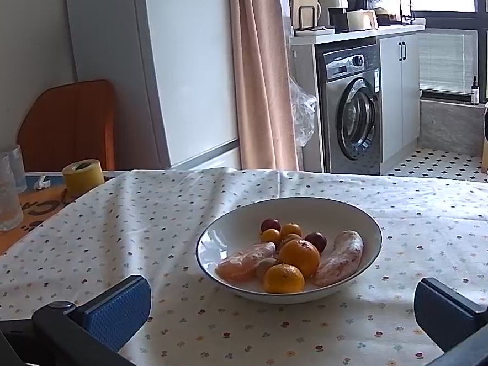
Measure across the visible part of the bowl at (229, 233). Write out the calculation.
True size: about 20.2 cm
Edges: (197, 258), (381, 243)
Apparent size = sqrt((381 - 197)^2 + (258 - 243)^2) = 185 px
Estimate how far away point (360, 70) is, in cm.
212.2
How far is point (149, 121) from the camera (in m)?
1.270
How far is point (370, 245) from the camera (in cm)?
44.4
